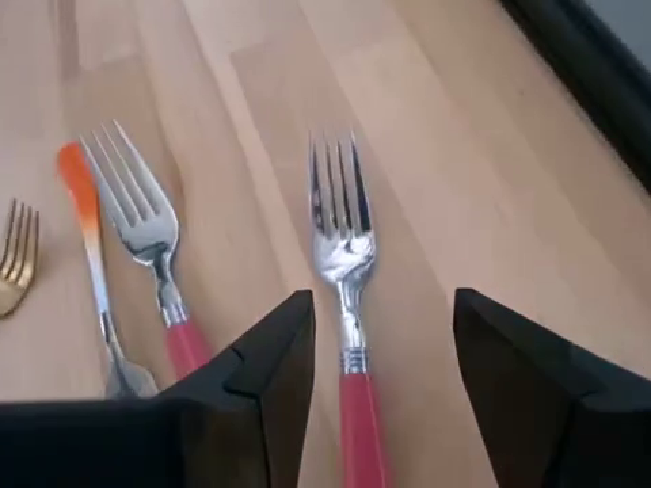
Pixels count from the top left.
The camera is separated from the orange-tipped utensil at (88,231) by 211 millimetres.
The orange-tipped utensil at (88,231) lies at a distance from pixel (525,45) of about 239 millimetres.
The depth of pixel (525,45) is 228 millimetres.
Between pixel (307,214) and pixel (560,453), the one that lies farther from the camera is pixel (307,214).
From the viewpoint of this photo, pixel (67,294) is 200 millimetres away.
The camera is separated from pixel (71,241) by 211 millimetres.
